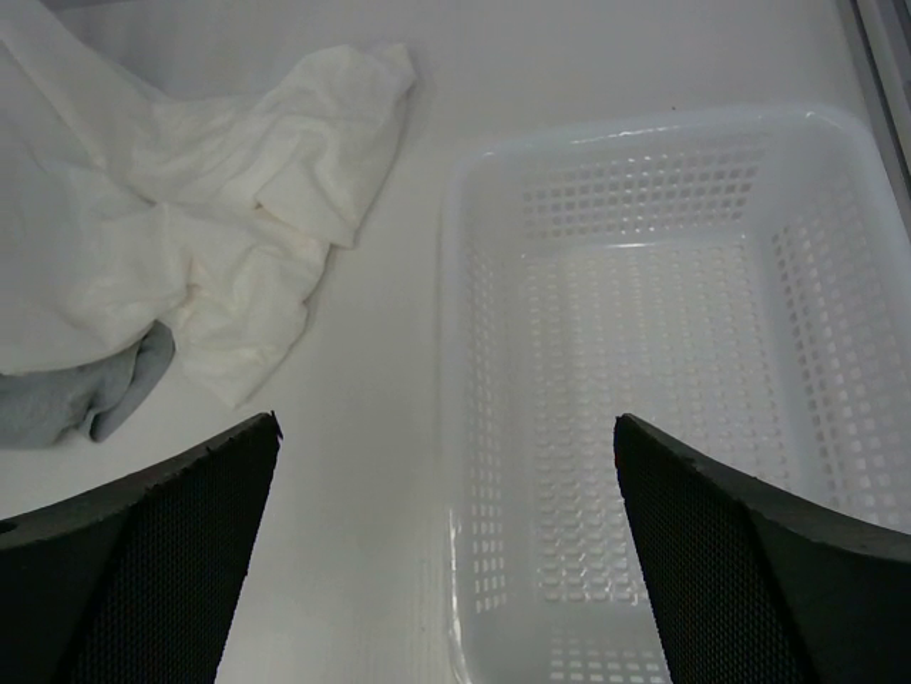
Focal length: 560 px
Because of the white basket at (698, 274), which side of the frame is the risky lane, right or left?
right
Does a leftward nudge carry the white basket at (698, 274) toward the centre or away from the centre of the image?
toward the centre
